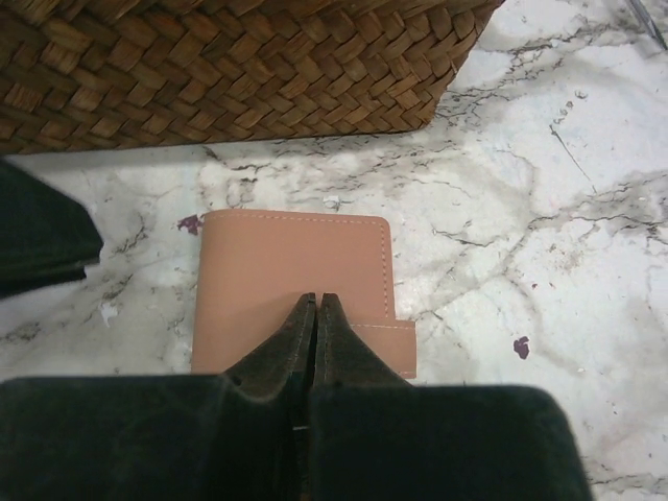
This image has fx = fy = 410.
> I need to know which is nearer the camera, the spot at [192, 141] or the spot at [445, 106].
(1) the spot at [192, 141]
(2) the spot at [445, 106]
1
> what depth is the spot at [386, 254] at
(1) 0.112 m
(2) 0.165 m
2
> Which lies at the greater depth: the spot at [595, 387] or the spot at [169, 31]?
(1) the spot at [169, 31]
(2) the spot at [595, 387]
2
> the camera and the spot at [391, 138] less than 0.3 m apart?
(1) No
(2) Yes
2
